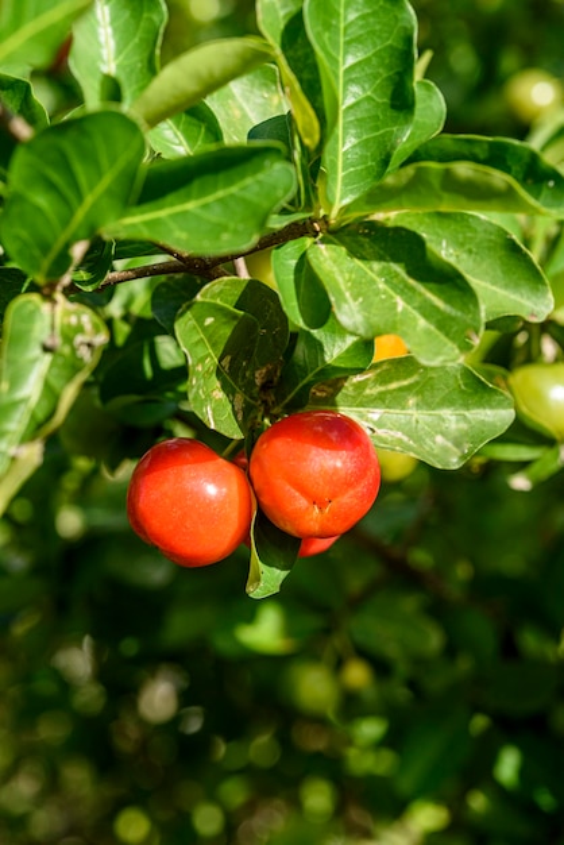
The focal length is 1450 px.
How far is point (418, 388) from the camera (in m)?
0.248
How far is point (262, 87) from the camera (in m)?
0.259
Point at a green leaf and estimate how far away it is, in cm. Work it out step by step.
Position in the image: (425, 409)
Endpoints: (317, 398), (509, 423)
Size in pixels = sqrt((509 - 317)**2 + (423 - 398)**2) = 194 px
Real size ~ 3.3 cm
Distance from the camera = focal length * real size / size in pixels = 1450 * 3.3 / 194 = 24.7 cm
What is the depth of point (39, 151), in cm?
20.1
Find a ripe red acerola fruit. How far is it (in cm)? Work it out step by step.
Position in the image: (189, 502)
Endpoints: (142, 458), (236, 547)
Size in pixels = sqrt((236 - 142)**2 + (547 - 458)**2) = 129 px
Real size ~ 2.1 cm
Distance from the camera = focal length * real size / size in pixels = 1450 * 2.1 / 129 = 23.6 cm
